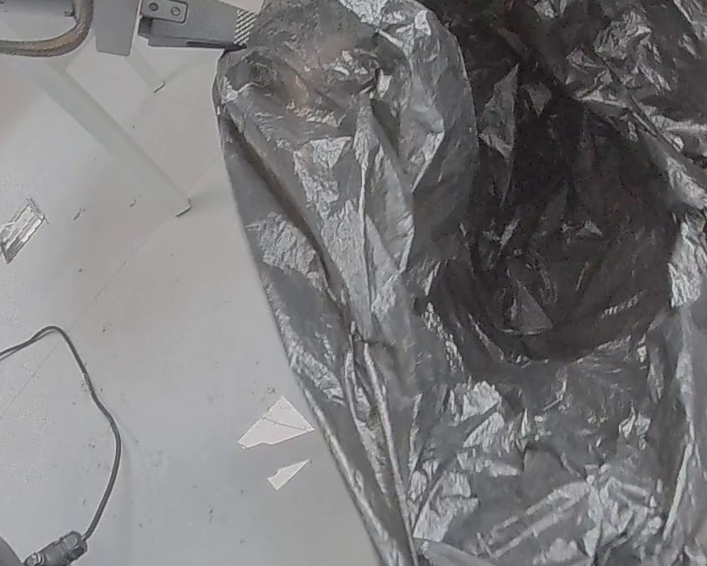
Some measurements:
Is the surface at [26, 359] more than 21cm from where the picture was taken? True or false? True
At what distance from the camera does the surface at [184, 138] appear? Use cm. The camera is 63cm from the surface at [184, 138].
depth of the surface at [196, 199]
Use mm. I'd say 557mm.
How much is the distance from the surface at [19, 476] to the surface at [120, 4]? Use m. approx 0.60m
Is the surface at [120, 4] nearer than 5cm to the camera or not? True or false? False
